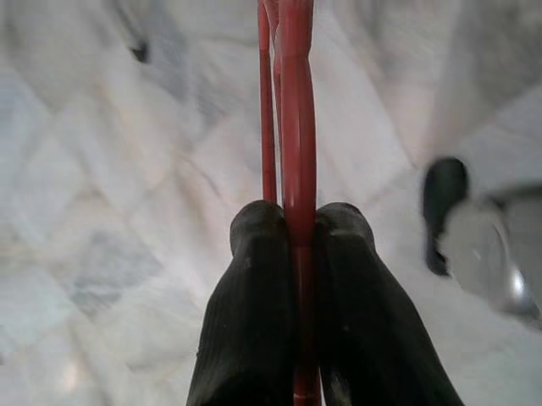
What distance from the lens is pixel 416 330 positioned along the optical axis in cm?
6.0

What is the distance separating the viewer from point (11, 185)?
2.747ft

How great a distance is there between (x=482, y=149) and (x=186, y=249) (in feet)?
1.857

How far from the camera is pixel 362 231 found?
7.9cm

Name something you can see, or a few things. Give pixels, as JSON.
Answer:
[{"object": "red hanger", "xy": [291, 111]}]

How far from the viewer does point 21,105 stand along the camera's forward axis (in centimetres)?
82.7

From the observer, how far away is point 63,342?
2.789 feet

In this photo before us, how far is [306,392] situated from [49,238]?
924mm

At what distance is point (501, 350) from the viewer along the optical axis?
573mm

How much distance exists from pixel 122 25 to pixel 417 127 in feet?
1.960

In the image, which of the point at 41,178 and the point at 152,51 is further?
the point at 41,178

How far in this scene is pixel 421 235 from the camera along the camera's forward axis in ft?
1.905

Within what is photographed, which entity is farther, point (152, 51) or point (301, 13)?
point (152, 51)

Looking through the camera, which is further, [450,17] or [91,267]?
[91,267]

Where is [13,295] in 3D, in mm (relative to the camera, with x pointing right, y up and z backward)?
(-665, -232, -871)

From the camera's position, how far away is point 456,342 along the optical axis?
59.1 centimetres

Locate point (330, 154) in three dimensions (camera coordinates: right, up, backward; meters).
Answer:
(0.101, 0.089, -0.603)

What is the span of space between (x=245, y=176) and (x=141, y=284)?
0.347 metres
